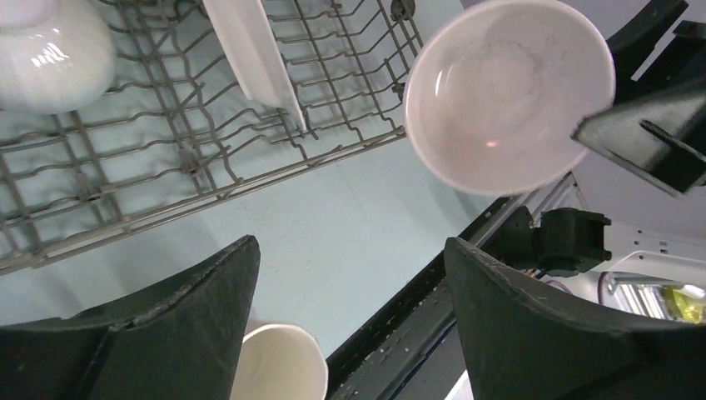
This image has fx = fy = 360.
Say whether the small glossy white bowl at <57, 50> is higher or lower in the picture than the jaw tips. Higher
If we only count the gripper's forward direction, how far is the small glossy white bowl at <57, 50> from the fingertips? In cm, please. 16.4 centimeters
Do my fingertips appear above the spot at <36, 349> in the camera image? Yes
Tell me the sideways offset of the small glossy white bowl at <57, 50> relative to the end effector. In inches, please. Left 8.3 inches
